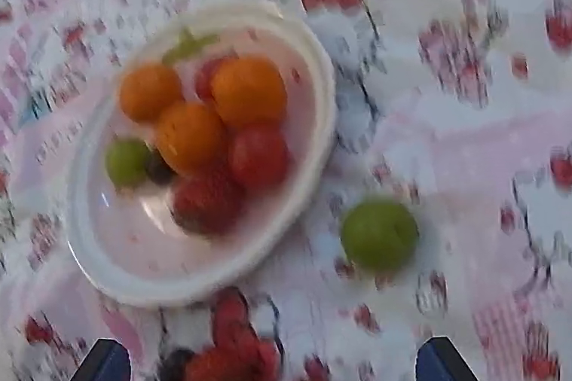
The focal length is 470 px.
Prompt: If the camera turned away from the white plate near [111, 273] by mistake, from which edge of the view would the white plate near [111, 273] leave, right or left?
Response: Left.

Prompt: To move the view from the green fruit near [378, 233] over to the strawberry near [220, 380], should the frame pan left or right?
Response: Left.

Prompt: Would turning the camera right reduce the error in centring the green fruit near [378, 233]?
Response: Yes.

